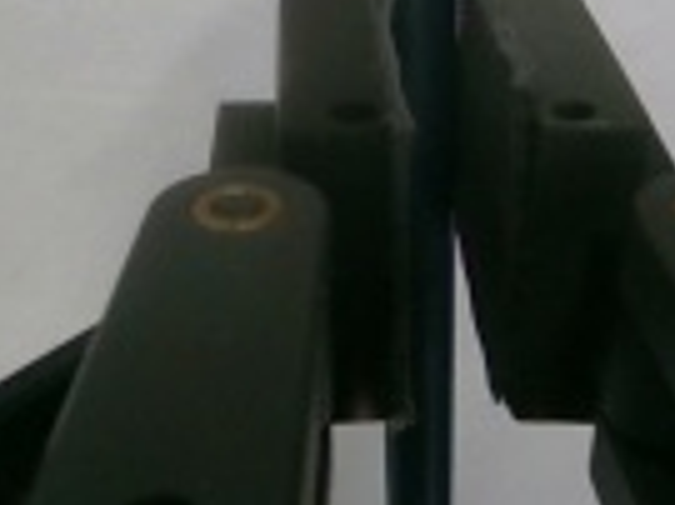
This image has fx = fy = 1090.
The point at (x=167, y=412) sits 2.2 in from the camera.
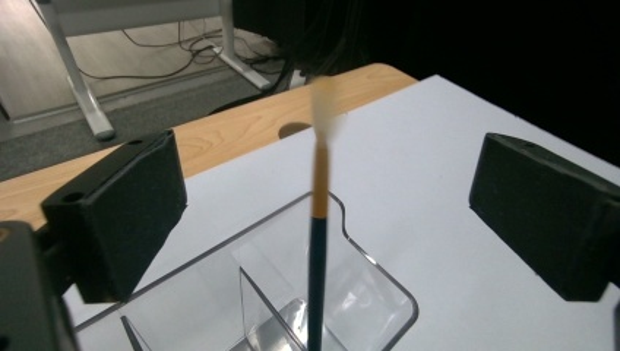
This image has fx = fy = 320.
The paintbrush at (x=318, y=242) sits 5.0 in from the camera.
